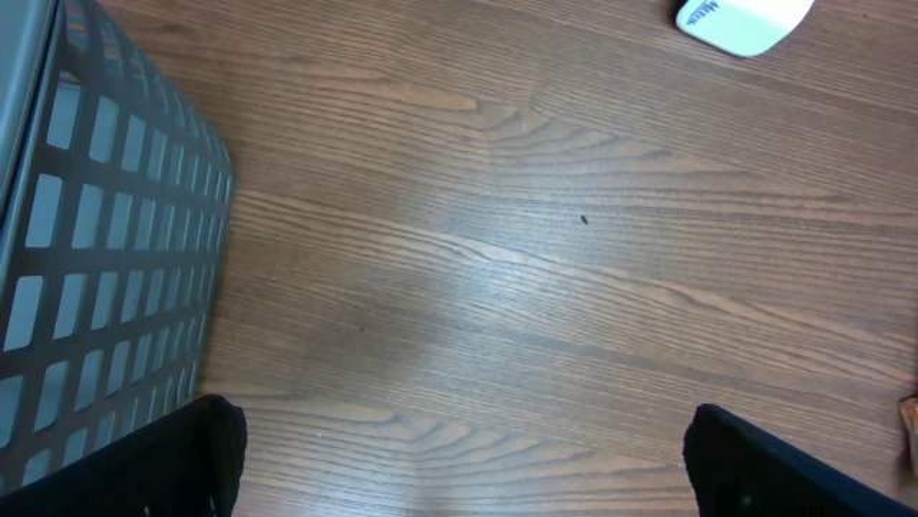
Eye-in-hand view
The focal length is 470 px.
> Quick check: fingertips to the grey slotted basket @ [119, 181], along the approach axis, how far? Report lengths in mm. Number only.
133
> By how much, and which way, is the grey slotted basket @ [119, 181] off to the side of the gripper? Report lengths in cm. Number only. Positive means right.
-15.5
